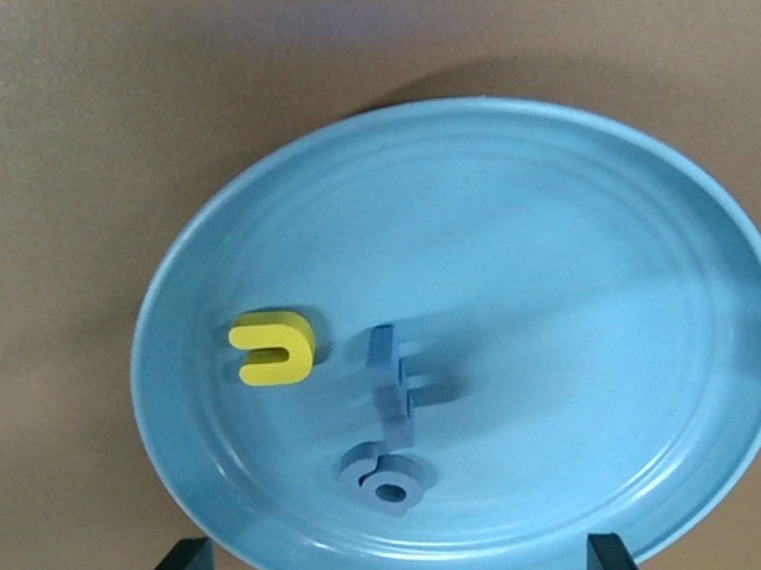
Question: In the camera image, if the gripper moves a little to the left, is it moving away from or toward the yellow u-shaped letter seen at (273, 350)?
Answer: toward

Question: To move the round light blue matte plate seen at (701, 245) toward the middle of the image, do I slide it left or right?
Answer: left

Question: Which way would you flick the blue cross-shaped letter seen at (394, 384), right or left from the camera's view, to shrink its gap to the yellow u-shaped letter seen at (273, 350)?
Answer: left

